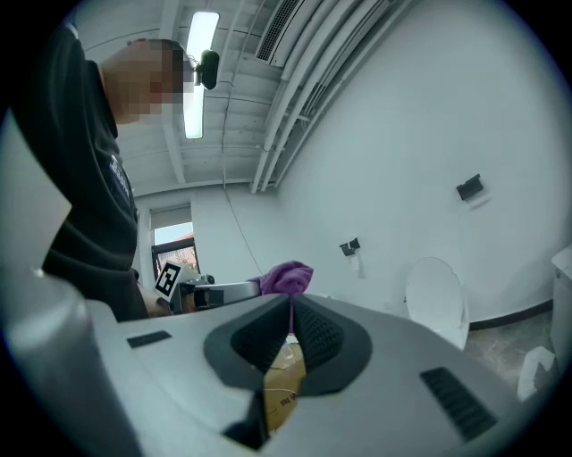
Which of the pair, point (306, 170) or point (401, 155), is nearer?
point (401, 155)

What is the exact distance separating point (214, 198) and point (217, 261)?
1051mm

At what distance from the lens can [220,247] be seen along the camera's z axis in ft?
5.91

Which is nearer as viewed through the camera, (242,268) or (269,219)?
(242,268)

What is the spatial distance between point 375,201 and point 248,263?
5.742ft

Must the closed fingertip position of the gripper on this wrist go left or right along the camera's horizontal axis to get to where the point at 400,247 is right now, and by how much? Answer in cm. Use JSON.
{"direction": "right", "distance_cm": 92.0}

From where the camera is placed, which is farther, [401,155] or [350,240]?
[350,240]

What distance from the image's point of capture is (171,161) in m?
1.42

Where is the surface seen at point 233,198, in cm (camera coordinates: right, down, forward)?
(-97.1, -51.2, 219.8)

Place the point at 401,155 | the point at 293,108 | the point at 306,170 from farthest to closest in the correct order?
the point at 306,170
the point at 293,108
the point at 401,155

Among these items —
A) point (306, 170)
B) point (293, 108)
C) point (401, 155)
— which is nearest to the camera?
point (401, 155)

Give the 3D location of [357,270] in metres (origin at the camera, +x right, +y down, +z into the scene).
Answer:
(0.705, 0.435, 1.281)

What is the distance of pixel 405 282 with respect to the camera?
0.90 metres

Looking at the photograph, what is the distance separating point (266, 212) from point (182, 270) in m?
2.18

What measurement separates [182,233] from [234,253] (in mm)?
945

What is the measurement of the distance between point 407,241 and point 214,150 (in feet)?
8.24

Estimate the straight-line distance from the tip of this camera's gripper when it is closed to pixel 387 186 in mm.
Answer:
1229

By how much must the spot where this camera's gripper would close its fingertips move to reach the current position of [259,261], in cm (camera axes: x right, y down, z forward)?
(-44.3, 43.6, 183.3)

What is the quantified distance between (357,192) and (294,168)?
3.727 feet

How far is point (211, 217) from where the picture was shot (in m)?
1.92

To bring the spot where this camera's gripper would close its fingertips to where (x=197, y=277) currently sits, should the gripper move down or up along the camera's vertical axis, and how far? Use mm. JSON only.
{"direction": "down", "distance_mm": 34}

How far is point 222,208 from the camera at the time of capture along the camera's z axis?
2.05m

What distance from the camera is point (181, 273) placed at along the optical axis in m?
0.17

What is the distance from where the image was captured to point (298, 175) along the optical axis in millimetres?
1940

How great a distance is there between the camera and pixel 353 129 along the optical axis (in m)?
1.06

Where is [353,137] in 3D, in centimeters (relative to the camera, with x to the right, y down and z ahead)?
(61.1, -87.2, 108.6)

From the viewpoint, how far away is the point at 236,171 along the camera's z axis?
2186mm
